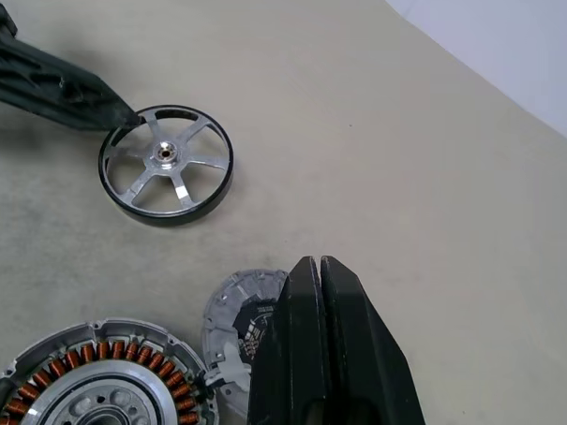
Which is the far one, the spot at <114, 233> or the spot at <179, 403>?
=> the spot at <114, 233>
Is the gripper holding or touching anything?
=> The black gripper at the bottom has its fingers together and doesn't clearly hold anything, though it covers part of a round grey piece from view.
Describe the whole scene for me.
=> Several round motor-like parts lie on a plain, light surface. At the lower left is a part with a ring of copper coils, next to a round grey piece with a dark label, and further up is a spoked metal ring with a dark rim. A black gripper comes in from the bottom, and another dark tool or gripper finger reaches in from the upper left to the spoked ring.
Taking 2.7 inches as the threshold, is the housing located at <102, 389> beyond it from the camera? Reply YES or NO.
=> YES
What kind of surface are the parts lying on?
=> A plain greyish-beige flat surface
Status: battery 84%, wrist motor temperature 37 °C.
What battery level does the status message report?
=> 84%
Is the spot at <97, 279> less than 4 inches away from where the picture was taken? Reply YES or NO.
=> NO
